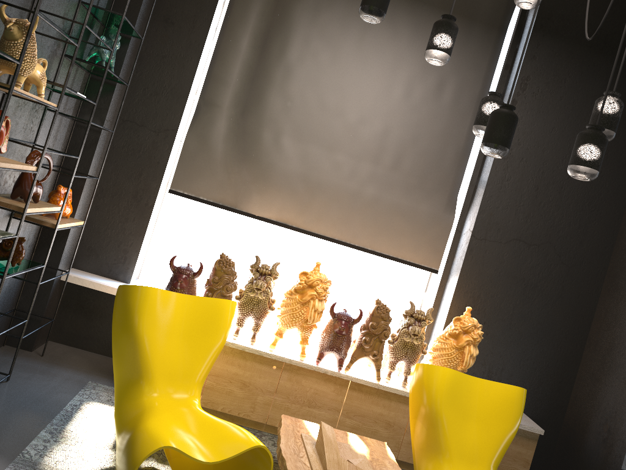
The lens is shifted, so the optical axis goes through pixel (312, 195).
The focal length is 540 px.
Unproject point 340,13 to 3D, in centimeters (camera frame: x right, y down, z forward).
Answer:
(21, -141, 418)

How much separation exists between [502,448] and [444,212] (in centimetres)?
182

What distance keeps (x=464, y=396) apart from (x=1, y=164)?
2583 mm

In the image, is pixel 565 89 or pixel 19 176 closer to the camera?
pixel 19 176

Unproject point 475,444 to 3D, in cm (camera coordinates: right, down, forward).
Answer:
(87, 133, 290)

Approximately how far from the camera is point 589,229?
13.6 feet

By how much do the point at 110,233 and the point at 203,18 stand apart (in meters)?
1.76

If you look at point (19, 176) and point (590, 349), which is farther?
point (590, 349)

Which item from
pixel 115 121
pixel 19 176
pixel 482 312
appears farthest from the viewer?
pixel 482 312

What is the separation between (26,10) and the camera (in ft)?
7.38

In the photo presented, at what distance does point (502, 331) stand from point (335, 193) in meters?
1.63

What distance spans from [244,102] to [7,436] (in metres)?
2.59

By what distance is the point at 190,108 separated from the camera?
14.1ft

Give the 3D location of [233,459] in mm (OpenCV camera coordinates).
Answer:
(-385, 1281, 2631)

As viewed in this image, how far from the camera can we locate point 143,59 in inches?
160

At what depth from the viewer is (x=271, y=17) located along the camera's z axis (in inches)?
163

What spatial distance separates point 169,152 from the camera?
408 centimetres

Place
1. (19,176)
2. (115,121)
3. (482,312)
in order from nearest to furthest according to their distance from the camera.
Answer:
(19,176)
(115,121)
(482,312)

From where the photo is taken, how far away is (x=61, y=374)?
3516 mm

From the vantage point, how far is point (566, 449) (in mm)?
3988

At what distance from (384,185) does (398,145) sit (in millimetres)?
333

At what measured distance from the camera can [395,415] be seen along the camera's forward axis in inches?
142

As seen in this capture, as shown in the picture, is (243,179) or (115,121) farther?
(243,179)
